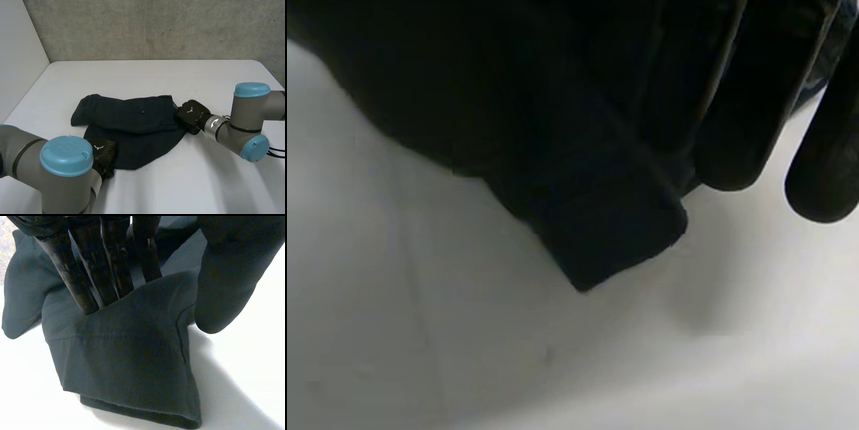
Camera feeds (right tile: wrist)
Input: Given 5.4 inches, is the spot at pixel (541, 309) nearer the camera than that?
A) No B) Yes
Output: A
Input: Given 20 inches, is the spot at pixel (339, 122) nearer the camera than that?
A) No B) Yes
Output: B
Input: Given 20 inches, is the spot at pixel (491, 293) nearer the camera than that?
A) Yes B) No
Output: A
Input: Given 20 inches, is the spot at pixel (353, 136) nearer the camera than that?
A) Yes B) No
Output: A
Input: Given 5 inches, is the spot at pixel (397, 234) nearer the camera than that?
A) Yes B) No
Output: B
